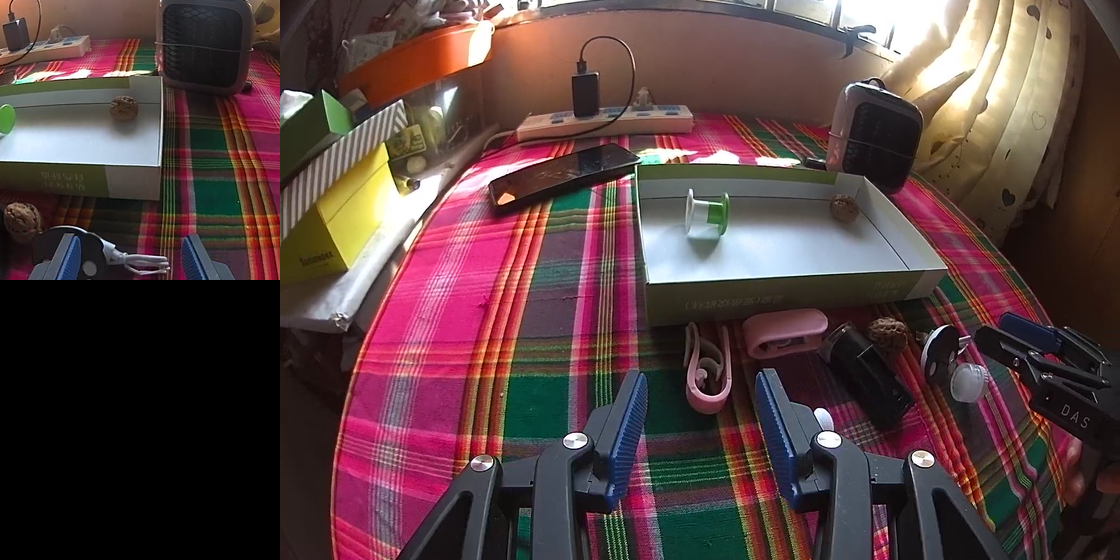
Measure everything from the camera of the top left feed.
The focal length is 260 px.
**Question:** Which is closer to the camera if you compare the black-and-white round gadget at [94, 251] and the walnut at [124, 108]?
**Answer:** black-and-white round gadget

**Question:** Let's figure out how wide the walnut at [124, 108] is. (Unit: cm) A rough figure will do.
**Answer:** 3

